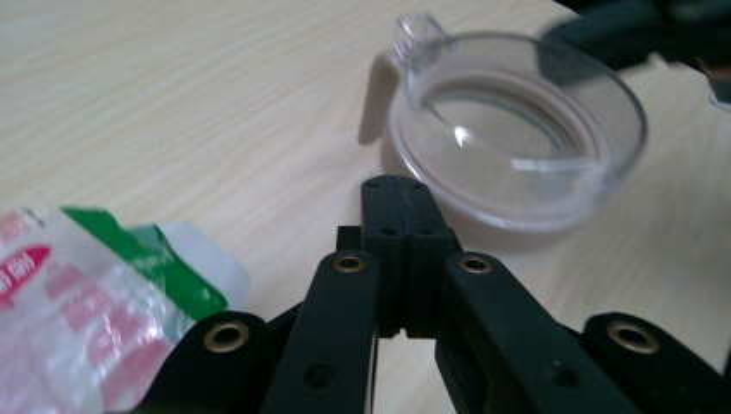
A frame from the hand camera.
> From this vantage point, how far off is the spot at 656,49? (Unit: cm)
Roughly 14.1 cm.
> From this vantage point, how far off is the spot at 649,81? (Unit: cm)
Roughly 32.3 cm.
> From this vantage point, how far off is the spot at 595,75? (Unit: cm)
Roughly 14.0 cm.
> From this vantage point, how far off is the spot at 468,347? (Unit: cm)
Roughly 6.9 cm.
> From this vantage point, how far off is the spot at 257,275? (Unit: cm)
Roughly 18.9 cm.
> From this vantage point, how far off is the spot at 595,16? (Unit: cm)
Roughly 14.2 cm.
